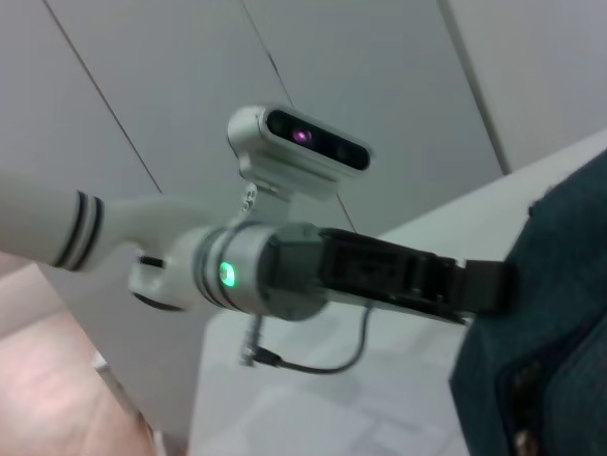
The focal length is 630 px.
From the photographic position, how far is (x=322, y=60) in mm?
1123

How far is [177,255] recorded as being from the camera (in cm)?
40.5

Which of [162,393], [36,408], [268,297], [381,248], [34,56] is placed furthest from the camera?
[36,408]

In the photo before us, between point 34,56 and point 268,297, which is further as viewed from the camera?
point 34,56

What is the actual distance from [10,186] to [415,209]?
95.2cm

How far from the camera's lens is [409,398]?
0.427 m

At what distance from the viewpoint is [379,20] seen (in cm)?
111.3

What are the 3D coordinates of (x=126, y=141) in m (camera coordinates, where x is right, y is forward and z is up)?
(-0.314, 1.125, 0.154)

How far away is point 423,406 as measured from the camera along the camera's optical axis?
415mm

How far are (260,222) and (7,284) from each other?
2.885 m

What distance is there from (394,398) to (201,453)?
155 mm

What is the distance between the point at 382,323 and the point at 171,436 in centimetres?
109.5

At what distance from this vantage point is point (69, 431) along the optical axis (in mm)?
2056

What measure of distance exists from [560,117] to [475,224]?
409 millimetres

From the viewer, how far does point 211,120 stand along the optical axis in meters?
1.133

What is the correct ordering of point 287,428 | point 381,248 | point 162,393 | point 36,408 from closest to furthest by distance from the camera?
point 381,248, point 287,428, point 162,393, point 36,408

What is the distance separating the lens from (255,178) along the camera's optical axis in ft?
1.257

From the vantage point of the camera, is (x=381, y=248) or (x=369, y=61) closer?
(x=381, y=248)

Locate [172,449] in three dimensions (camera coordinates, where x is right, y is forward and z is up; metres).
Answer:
(-0.307, 1.480, -0.519)

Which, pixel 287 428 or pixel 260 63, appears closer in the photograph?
pixel 287 428

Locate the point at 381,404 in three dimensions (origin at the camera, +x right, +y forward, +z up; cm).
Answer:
(5.4, 43.4, -12.2)

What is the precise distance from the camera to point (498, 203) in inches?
25.80

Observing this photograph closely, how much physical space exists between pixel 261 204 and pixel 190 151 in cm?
79.2
